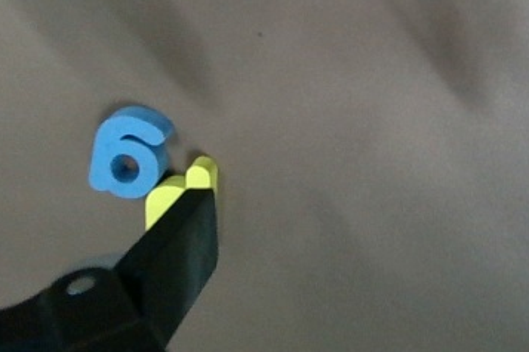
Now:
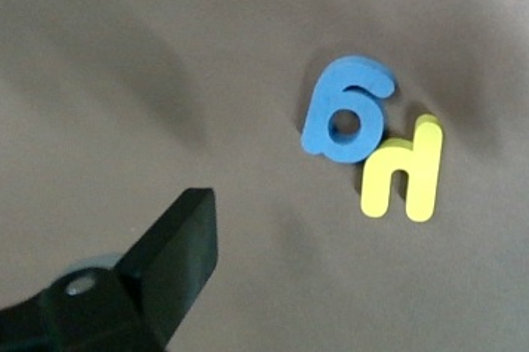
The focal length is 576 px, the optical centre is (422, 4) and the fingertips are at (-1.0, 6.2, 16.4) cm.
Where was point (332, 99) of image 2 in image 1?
[111, 146]
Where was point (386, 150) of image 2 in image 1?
[162, 188]
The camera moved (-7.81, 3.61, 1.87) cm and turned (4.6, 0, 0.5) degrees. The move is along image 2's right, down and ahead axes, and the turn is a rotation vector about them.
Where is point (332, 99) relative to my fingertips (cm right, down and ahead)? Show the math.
Match in image 1: (111, 146)
Lens distortion: small
With the camera's turn undone = (111, 146) rotated by (-4.6, 0, -0.5) degrees = (105, 199)
Shift in x = 105 - 332 = -227 px
Pixels from centre = 105 - 422 = -317 px
Depth = (focal length × move right - pixels from centre × move ahead) / shift = (576 × (-7.81) - (-317) × 1.87) / (-227) = (-4498.56 - (-592.79)) / (-227) = -3905.77 / (-227) = 17.2 cm
Right of the camera = (x - centre x) × depth / focal length = (332 - 422) × 17.2 / 576 = -2.7 cm
Down from the camera = (y - centre y) × depth / focal length = (99 - 4) × 17.2 / 576 = 2.8 cm
From the fingertips = (right, down, depth) - fingertips = (-2.7, 2.8, 17.2) - (-1.0, 6.2, 16.4) = (-1.7, -3.4, 0.8) cm
Between the fingers? no
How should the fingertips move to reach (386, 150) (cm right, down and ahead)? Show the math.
Match in image 1: (162, 188)
Lens distortion: small
With the camera's turn undone = (162, 188) rotated by (-4.6, 0, -0.5) degrees = (156, 243)
Shift in x = 156 - 386 = -230 px
Pixels from centre = 156 - 422 = -266 px
Depth = (focal length × move right - pixels from centre × move ahead) / shift = (576 × (-7.81) - (-266) × 1.87) / (-230) = (-4498.56 - (-497.42)) / (-230) = -4001.14 / (-230) = 17.4 cm
Right of the camera = (x - centre x) × depth / focal length = (386 - 422) × 17.4 / 576 = -1.1 cm
Down from the camera = (y - centre y) × depth / focal length = (150 - 4) × 17.4 / 576 = 4.4 cm
From the fingertips = (right, down, depth) - fingertips = (-1.1, 4.4, 17.4) - (-1.0, 6.2, 16.4) = (-0.1, -1.8, 1.0) cm
Between the fingers? maybe
